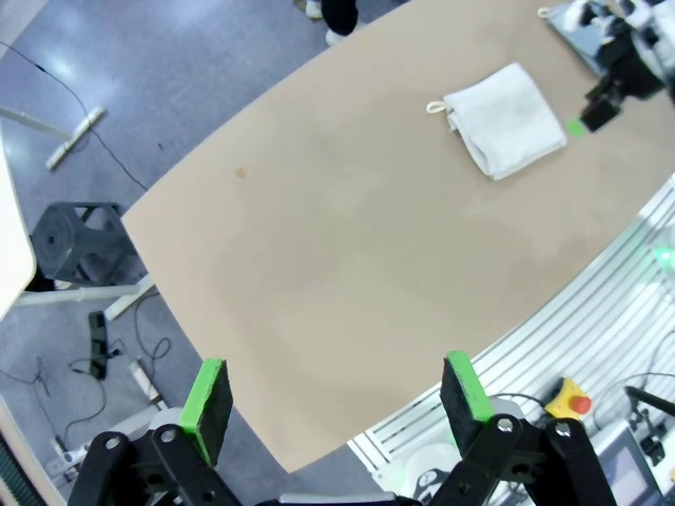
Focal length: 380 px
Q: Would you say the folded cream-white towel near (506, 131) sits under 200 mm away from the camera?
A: nope
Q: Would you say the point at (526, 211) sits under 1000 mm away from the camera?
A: yep
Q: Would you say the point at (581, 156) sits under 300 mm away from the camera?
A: nope
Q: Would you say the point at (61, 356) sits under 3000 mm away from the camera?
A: yep
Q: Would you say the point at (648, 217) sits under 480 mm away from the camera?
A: nope
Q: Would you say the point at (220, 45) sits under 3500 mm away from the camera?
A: yep
